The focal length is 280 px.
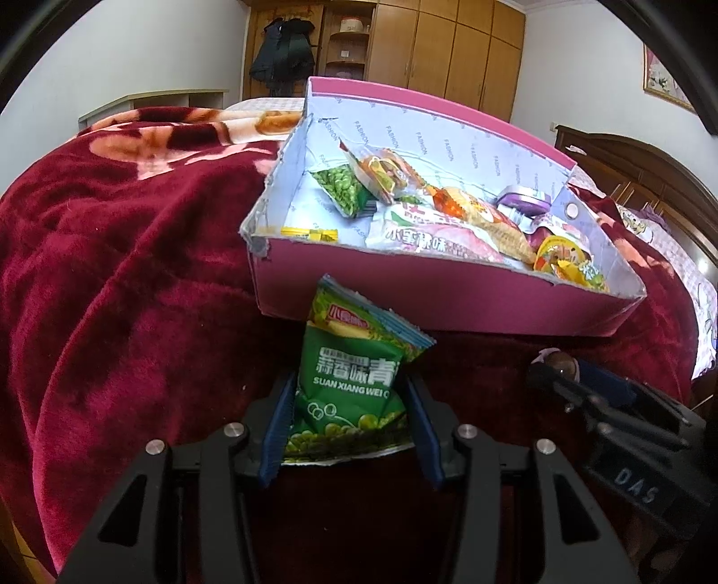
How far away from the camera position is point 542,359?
0.13m

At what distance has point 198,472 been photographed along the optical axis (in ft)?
0.20

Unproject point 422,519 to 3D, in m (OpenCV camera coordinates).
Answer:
(0.029, 0.079, 0.077)

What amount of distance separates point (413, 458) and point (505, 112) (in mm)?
3394

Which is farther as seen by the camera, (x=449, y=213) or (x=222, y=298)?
(x=449, y=213)

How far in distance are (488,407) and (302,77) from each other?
345.7 centimetres

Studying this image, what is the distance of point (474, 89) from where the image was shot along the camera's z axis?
6.378 feet

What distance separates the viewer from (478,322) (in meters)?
0.13

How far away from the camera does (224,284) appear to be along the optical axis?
0.13 m

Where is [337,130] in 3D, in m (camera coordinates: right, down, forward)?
(-0.008, -0.148, 0.195)

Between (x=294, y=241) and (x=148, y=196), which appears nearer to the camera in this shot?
(x=294, y=241)

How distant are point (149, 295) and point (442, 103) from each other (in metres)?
0.25

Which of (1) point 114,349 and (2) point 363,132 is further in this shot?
(2) point 363,132

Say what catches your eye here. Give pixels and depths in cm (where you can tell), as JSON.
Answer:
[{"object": "wooden headboard", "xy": [651, 180]}, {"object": "green pea snack packet", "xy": [355, 387], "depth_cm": 9.8}, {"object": "pink box", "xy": [449, 301], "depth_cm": 11.3}, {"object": "red blanket", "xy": [112, 292], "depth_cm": 10.3}]

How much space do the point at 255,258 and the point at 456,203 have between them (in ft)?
0.42

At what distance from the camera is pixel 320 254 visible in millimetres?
94

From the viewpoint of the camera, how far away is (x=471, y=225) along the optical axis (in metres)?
0.14

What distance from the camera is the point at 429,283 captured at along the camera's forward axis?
0.341ft
